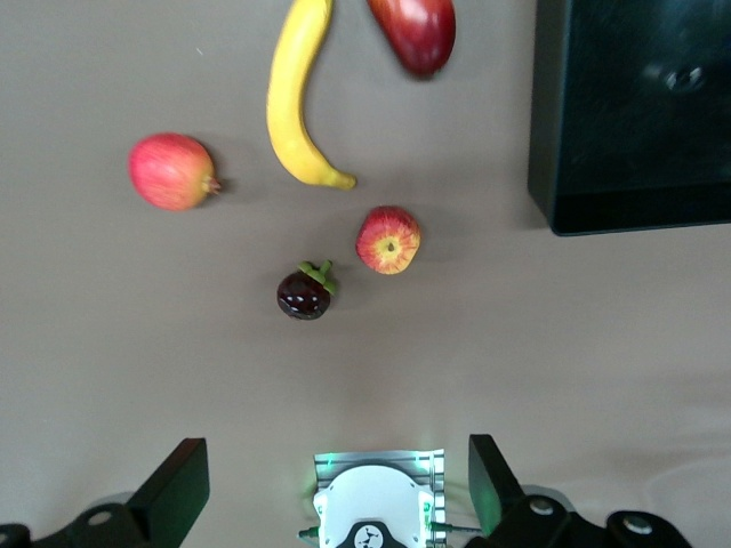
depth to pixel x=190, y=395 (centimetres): 61.8
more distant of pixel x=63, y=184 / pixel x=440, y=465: pixel x=440, y=465
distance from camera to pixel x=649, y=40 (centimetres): 42.2
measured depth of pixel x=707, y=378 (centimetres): 59.2
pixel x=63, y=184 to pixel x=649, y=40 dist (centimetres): 62.7
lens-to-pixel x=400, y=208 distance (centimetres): 49.4
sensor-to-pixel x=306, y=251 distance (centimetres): 52.1
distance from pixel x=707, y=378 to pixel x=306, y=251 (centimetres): 56.0
